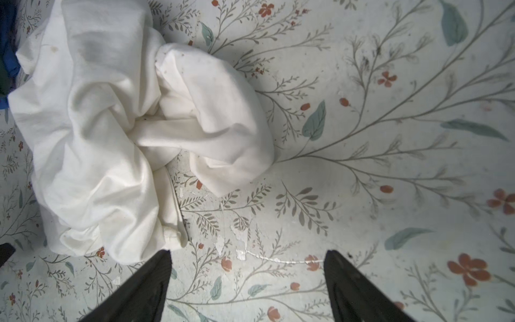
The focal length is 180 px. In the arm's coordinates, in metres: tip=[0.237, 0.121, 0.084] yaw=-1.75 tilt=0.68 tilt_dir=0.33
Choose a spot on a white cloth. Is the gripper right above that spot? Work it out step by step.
White cloth: at (117, 91)
Where the gripper would land: (276, 225)
Offset right in the image ≈ -0.120 m
Offset up in the image ≈ 0.110 m
Image right, in the arm's axes = (cos(yaw), sin(yaw)) = (cos(-1.75), sin(-1.75)) = (-0.178, -0.984)
Image up, in the arm's axes = (-sin(yaw), cos(yaw)) = (0.984, -0.178)
Move = offset right * image right + offset up * image up = -0.120 * (-0.178, -0.984) + 0.110 * (0.984, -0.178) = (0.130, 0.098) m
Goal = tip + move = (0.237, 0.121) + (0.130, 0.098) = (0.367, 0.219) m
Distance to move = sqrt(0.130^2 + 0.098^2) = 0.163 m
Lined up (within 0.02 m)? 0.163 >= 0.02, so no
